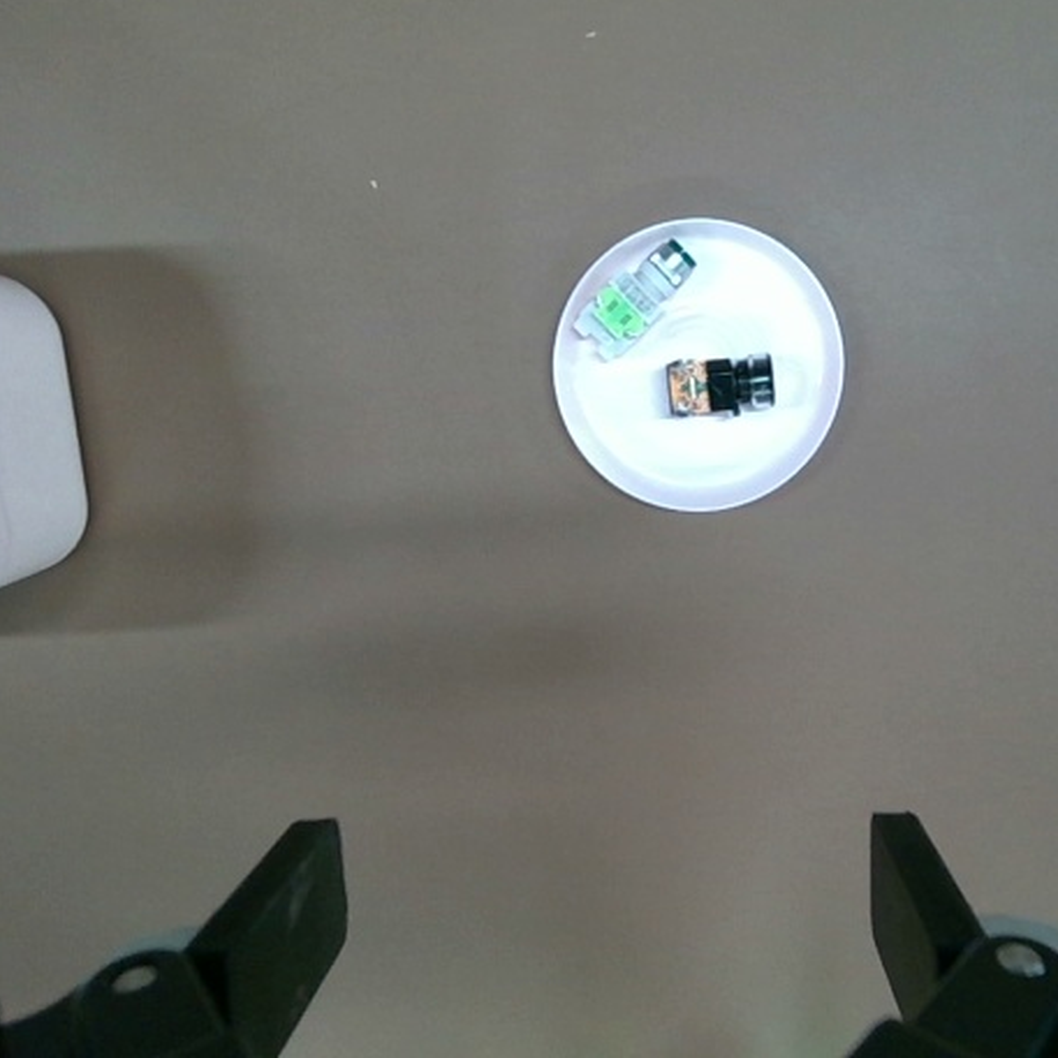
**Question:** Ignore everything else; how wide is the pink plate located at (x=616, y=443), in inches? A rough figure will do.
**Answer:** 7in wide.

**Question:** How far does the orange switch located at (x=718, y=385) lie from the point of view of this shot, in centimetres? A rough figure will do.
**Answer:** I'd estimate 57cm.

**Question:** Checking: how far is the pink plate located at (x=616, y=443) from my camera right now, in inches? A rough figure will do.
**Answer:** Looks like 23in.

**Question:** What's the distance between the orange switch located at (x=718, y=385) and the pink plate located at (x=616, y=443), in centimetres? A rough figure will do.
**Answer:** Looks like 8cm.

